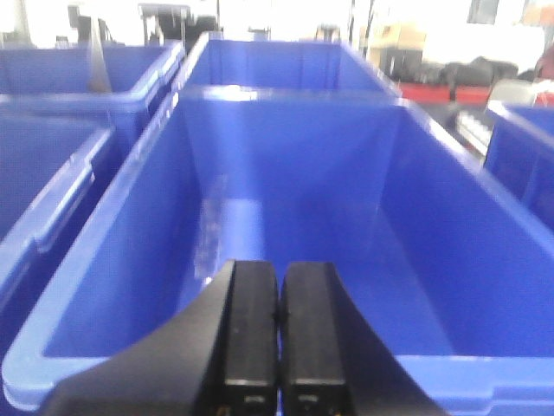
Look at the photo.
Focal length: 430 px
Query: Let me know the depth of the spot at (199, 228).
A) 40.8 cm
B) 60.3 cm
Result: B
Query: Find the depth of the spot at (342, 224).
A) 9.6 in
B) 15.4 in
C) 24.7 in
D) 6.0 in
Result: C
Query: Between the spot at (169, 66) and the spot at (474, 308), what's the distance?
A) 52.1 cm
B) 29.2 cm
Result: A
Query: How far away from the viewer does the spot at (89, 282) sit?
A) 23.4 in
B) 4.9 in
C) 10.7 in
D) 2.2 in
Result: C
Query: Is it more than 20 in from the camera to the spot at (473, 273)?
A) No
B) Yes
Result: A
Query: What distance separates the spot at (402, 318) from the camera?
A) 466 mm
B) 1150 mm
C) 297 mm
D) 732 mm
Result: A
